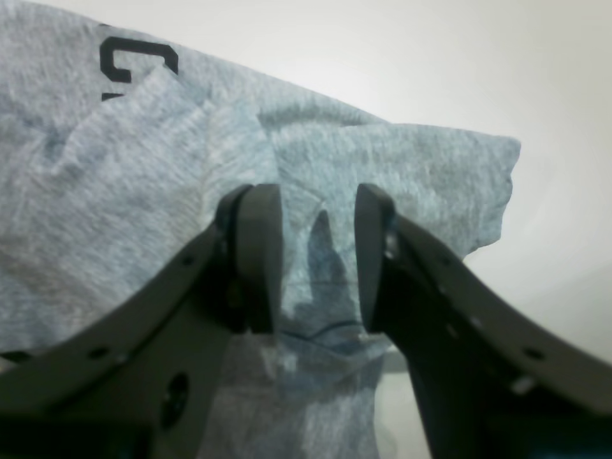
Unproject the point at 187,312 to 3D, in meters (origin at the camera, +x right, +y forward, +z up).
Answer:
(-0.024, 0.073, -0.017)

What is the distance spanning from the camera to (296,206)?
5.94 inches

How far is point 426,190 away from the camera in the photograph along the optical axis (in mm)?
169

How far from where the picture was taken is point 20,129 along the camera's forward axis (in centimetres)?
15.2

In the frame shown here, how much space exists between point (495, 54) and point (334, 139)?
10.4 cm

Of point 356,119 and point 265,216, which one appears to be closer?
point 265,216

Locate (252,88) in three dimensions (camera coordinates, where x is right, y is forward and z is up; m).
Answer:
(-0.024, 0.165, 0.065)

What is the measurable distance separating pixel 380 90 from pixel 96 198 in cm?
14.2

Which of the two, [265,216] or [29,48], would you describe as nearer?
[265,216]

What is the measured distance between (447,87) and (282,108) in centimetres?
9.1

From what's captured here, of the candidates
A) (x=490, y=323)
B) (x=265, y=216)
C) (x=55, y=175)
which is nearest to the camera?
(x=490, y=323)

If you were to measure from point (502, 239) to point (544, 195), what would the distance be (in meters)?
0.04

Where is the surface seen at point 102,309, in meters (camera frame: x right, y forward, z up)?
(-0.089, 0.160, -0.035)

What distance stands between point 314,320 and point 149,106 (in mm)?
121

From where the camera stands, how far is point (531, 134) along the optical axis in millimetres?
187

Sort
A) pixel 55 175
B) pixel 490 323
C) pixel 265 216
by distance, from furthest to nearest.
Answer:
pixel 55 175
pixel 265 216
pixel 490 323

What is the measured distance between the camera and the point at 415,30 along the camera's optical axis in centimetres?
17.6

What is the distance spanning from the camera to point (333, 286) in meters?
0.17

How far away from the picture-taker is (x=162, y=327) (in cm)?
6.4

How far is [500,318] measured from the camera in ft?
0.19

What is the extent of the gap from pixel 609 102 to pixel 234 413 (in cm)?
27.4

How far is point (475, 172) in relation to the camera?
0.524 ft

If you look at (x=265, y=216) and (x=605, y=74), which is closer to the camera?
(x=265, y=216)
